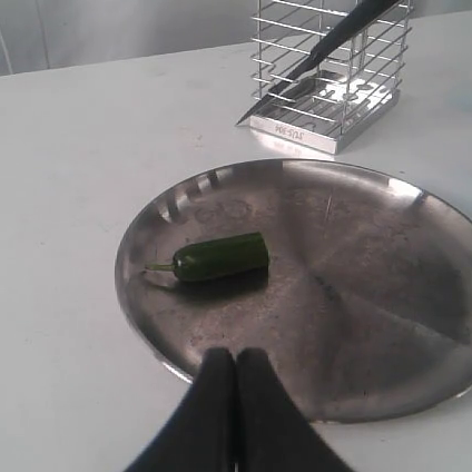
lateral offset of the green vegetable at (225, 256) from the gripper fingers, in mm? 3 left
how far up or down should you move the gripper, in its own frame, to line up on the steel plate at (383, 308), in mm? 89 down
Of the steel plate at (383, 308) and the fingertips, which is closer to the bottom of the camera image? the fingertips
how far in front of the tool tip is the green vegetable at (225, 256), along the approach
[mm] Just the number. 231
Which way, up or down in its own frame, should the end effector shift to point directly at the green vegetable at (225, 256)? down
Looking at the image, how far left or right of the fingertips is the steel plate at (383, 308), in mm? 96 right
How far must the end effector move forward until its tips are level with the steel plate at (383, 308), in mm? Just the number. 209
